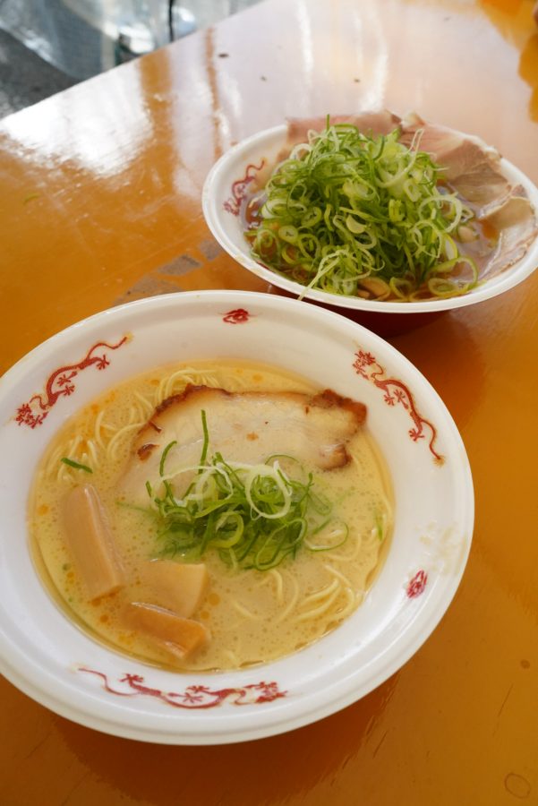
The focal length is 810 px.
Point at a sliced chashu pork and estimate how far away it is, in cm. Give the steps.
Position in the image: (240, 433)
Endpoints: (132, 450), (365, 415)
Size in the image = √((365 − 132)² + (450 − 415)²) = 236 px
Real size ≈ 9.4 cm
Depth = focal length × real size ÷ size in the image = 810 × 9.4 ÷ 236 = 32.3 cm
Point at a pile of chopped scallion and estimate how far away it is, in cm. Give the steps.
Position in the image: (362, 218)
Endpoints: (258, 192), (471, 258)
Size in the image = √((471 − 258)² + (258 − 192)²) = 223 px
Real size ≈ 11.0 cm
Depth = focal length × real size ÷ size in the image = 810 × 11.0 ÷ 223 = 40.0 cm
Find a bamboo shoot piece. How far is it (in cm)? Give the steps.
Position in the image: (91, 542)
Endpoints: (76, 487), (106, 595)
Size in the image = √((106 − 76)² + (595 − 487)²) = 112 px
Real size ≈ 4.0 cm
Depth = focal length × real size ÷ size in the image = 810 × 4.0 ÷ 112 = 28.9 cm
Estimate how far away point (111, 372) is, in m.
0.331
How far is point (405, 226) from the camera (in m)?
0.393
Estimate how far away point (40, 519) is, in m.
0.298
